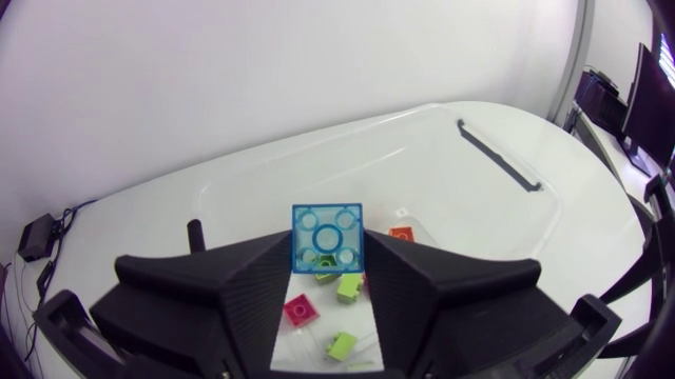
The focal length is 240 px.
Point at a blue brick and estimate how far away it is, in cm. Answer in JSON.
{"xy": [327, 239], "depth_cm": 10.2}
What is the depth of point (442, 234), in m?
0.323
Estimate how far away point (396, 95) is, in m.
0.557
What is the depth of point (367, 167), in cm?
24.4
